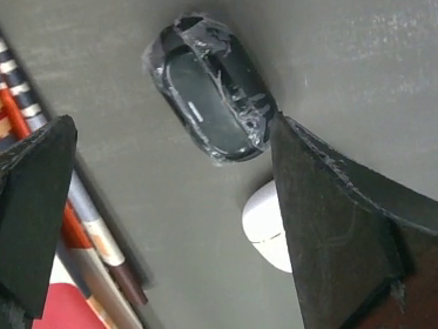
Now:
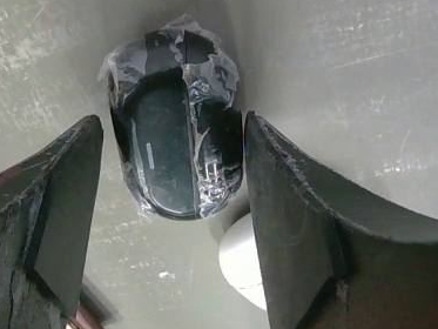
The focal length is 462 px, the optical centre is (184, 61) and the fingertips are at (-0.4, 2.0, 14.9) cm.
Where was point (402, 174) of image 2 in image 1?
[392, 158]
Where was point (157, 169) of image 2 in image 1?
[206, 120]
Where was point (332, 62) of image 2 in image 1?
[333, 59]
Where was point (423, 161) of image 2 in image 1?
[409, 148]
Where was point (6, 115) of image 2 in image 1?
[88, 90]
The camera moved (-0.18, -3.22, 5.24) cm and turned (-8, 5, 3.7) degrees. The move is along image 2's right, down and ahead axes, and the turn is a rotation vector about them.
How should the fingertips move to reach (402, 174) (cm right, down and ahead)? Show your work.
Same point in image 1: (392, 158)
Lens distortion: small
Corrected for the turn = (392, 158) rotated by (8, -5, -3.7) degrees = (346, 78)
Shift in y = 78 - 174 = -96 px
Pixels from centre = 78 - 61 = 17 px
Depth = (focal length * move down - pixels from centre * move ahead) / shift = (462 * (-3.22) - 17 * 5.24) / (-96) = (-1487.64 - 89.08) / (-96) = -1576.72 / (-96) = 16.4 cm
Right of the camera = (x - centre x) * depth / focal length = (402 - 184) * 16.4 / 462 = 7.7 cm
Down from the camera = (y - centre y) * depth / focal length = (174 - 61) * 16.4 / 462 = 4.0 cm
From the fingertips = (right, down, depth) - fingertips = (7.7, 4.0, 16.4) - (-0.4, 2.0, 14.9) = (8.1, 2.0, 1.5) cm
Would closing now pinch that exact spot? no
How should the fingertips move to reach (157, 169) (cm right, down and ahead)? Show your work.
Same point in image 1: (206, 120)
Lens distortion: small
Corrected for the turn = (206, 120) rotated by (8, -5, -3.7) degrees = (167, 55)
Shift in y = 55 - 169 = -114 px
Pixels from centre = 55 - 61 = -6 px
Depth = (focal length * move down - pixels from centre * move ahead) / shift = (462 * (-3.22) - (-6) * 5.24) / (-114) = (-1487.64 - (-31.44)) / (-114) = -1456.2 / (-114) = 12.8 cm
Right of the camera = (x - centre x) * depth / focal length = (157 - 184) * 12.8 / 462 = -0.7 cm
Down from the camera = (y - centre y) * depth / focal length = (169 - 61) * 12.8 / 462 = 3.0 cm
From the fingertips = (right, down, depth) - fingertips = (-0.7, 3.0, 12.8) - (-0.4, 2.0, 14.9) = (-0.3, 1.0, -2.1) cm
Would closing now pinch that exact spot? yes
